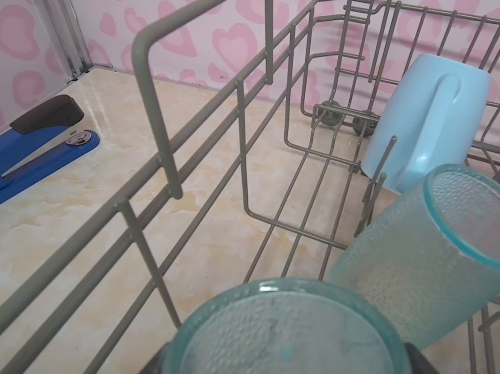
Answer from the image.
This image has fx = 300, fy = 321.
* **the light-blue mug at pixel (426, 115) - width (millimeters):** 75
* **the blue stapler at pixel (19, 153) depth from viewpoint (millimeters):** 313
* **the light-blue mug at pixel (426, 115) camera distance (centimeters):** 22.8
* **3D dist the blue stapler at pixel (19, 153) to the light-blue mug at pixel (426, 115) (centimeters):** 39.2
